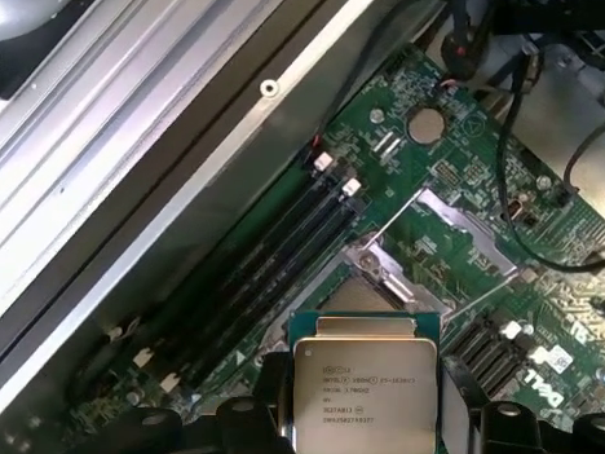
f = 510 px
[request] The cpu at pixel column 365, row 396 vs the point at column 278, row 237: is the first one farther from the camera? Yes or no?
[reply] No
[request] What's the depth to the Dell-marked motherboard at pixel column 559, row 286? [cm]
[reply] Around 27.9 centimeters
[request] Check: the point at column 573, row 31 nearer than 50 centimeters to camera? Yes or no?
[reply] Yes
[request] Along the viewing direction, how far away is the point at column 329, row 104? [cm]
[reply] Around 25.7 centimeters
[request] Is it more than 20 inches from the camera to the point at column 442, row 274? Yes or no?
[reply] No
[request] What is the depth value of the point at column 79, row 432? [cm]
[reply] Around 30.5 centimeters
